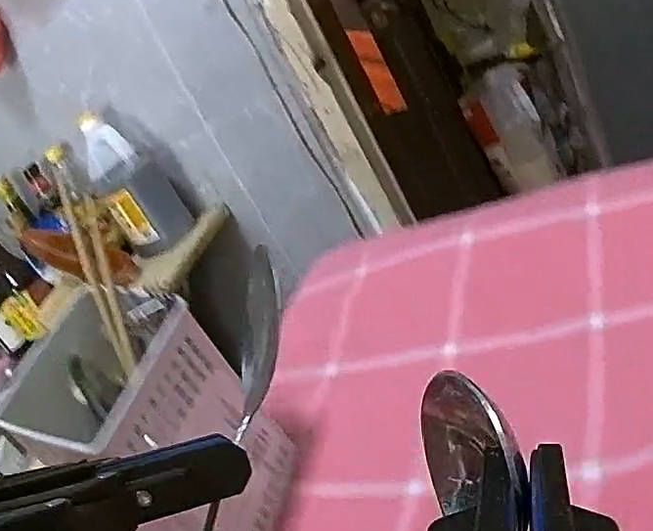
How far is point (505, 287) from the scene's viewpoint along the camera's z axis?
0.404 meters

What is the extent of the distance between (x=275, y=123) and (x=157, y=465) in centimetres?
75.3

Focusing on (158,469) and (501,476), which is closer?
(501,476)

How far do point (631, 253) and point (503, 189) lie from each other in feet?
4.902

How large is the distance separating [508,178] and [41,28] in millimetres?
1368

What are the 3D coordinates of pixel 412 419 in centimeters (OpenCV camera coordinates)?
(5.2, 9.6, 36.7)

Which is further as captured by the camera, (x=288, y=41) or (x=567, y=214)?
(x=288, y=41)

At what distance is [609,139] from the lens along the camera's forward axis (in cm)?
110.3

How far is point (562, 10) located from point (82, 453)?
1065 mm

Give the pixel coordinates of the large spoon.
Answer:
(261, 328)

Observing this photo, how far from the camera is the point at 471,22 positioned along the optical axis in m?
1.929

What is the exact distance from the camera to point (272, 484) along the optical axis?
37.1cm

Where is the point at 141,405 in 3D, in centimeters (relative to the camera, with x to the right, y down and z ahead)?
(-10.1, 7.0, 30.4)

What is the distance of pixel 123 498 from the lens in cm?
16.3

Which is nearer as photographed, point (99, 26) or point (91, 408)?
point (91, 408)

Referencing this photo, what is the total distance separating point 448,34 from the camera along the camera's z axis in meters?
1.983

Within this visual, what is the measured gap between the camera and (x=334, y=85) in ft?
2.798

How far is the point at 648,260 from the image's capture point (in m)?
0.343

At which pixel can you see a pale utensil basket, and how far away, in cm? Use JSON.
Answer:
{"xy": [183, 376], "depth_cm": 33.7}
